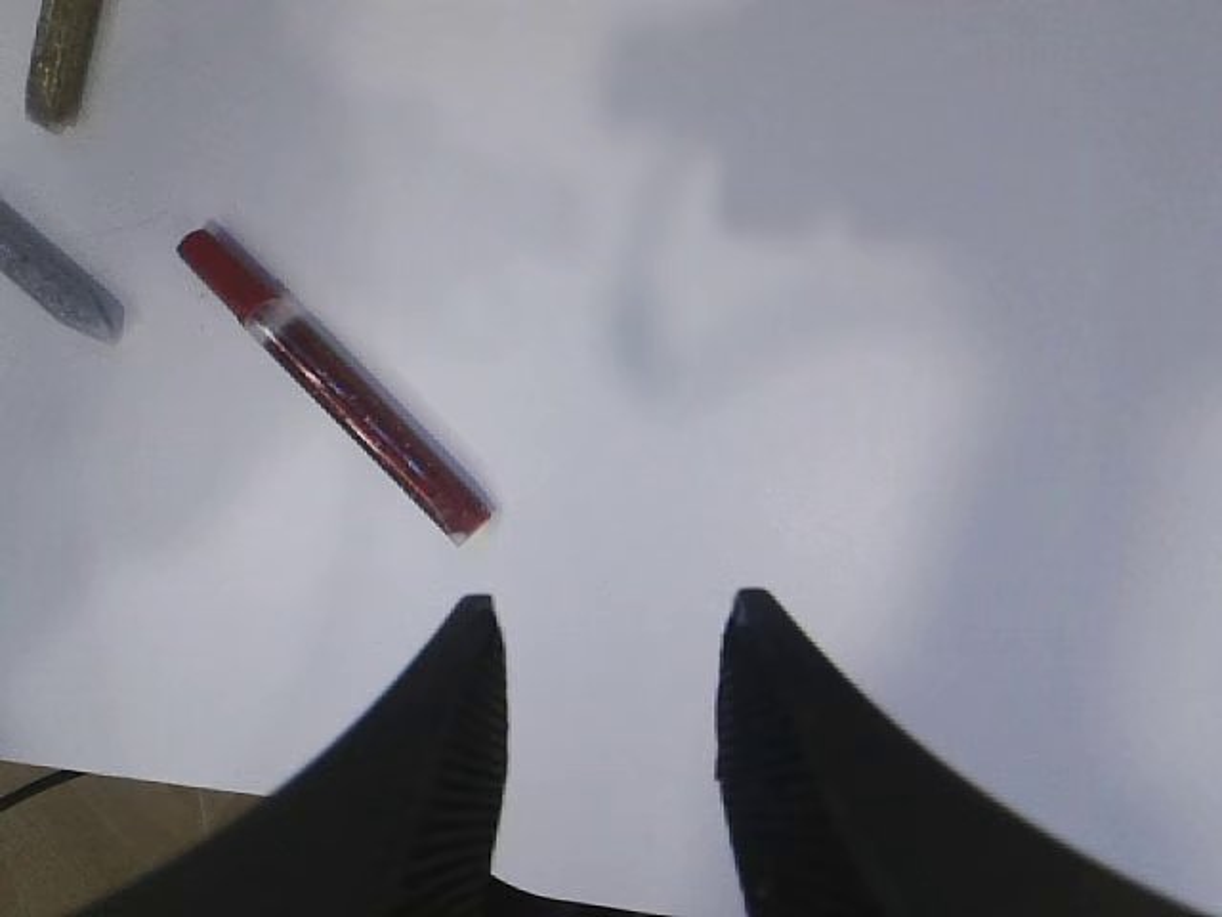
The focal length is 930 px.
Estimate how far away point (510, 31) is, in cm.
26.4
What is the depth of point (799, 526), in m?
0.27
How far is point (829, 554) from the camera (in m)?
0.27
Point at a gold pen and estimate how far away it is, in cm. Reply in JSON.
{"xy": [63, 60], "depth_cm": 30.1}
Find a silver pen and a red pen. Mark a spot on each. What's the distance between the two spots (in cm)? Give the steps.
Silver pen: at (60, 277), depth ≈ 32.3 cm
Red pen: at (335, 381), depth ≈ 29.5 cm
Difference across the image ≈ 10.8 cm
Depth difference = 32.3 - 29.5 = 2.8 cm
Straight-line distance = √(difference across the image² + depth difference²) = √(10.8² + 2.8²) = 11.2 cm
